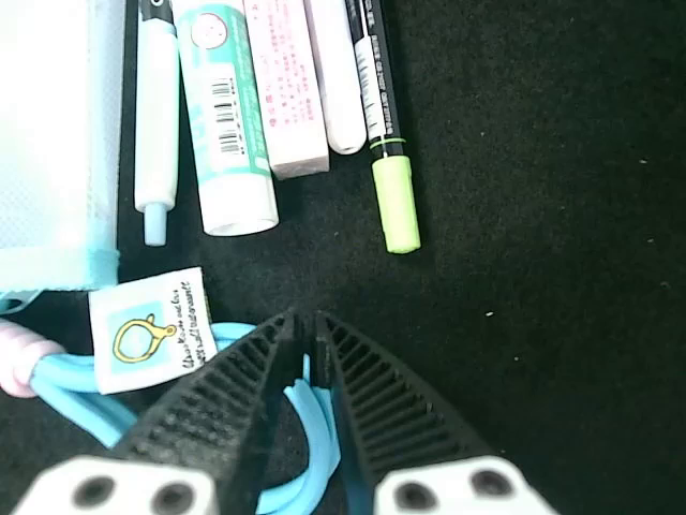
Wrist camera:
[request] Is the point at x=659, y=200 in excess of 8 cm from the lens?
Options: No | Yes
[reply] Yes
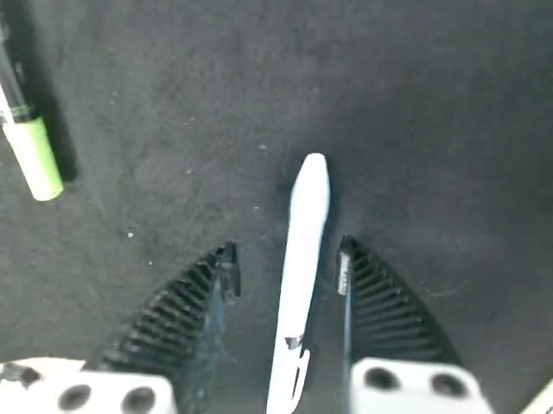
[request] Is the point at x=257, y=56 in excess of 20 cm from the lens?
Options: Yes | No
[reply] No
